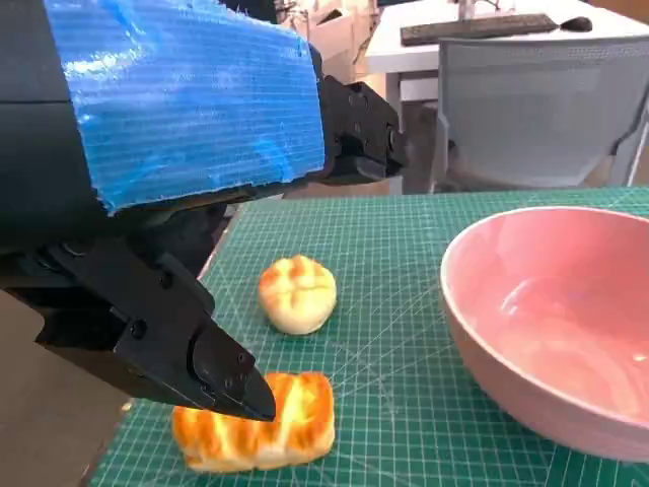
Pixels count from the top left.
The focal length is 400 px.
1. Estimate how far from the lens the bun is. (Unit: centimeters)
It's about 35.2 cm away.
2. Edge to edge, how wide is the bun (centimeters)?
Somewhere near 7.2 cm.
